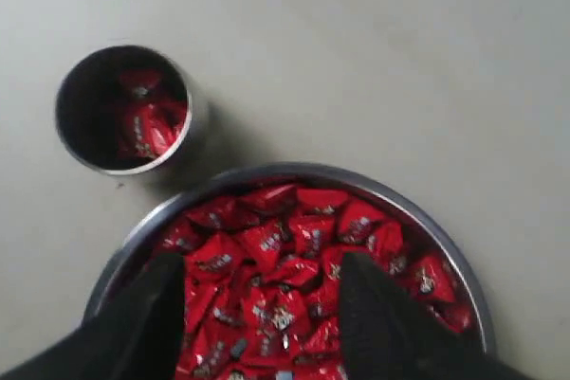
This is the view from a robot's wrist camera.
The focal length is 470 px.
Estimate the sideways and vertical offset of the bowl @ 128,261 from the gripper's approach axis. 0.07 metres left, then 0.07 metres down
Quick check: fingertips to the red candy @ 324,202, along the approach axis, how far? 0.14 metres
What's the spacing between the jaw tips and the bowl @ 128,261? 0.16 metres
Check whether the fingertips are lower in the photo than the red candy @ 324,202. yes
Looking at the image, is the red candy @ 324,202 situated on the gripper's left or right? right
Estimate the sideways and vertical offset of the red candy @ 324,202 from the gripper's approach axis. 0.04 metres right, then 0.05 metres down
